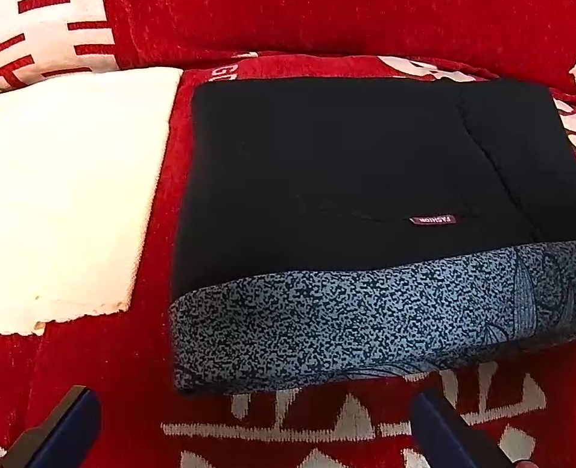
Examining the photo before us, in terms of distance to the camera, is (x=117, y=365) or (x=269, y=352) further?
(x=117, y=365)

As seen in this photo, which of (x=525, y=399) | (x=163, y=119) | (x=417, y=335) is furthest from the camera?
(x=163, y=119)

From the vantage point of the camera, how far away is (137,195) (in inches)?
9.92

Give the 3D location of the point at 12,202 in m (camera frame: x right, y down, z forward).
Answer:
(-0.226, -0.034, 0.249)

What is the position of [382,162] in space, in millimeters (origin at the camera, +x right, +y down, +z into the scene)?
(47, -36, 180)

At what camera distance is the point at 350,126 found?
197 millimetres

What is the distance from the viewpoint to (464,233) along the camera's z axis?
0.494 ft

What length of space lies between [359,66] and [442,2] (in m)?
0.134

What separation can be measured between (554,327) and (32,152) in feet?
1.349

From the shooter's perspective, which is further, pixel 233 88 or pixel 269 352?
pixel 233 88

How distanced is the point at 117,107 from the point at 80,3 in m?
0.173

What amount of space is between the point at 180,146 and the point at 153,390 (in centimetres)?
19.6

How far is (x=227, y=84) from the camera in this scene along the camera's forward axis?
0.233 m

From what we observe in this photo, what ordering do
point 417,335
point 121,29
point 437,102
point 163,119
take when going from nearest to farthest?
point 417,335, point 437,102, point 163,119, point 121,29

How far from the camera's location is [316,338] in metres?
0.128

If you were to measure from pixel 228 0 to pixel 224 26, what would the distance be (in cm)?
3.4

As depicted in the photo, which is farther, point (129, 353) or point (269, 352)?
point (129, 353)

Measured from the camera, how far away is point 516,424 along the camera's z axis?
152 mm

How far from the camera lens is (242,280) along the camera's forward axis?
137 millimetres

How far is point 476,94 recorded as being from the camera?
0.220m

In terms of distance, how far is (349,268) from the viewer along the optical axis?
13.7 cm

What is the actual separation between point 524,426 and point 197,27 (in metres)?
0.467

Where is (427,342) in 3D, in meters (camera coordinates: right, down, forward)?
(0.051, 0.038, 0.124)
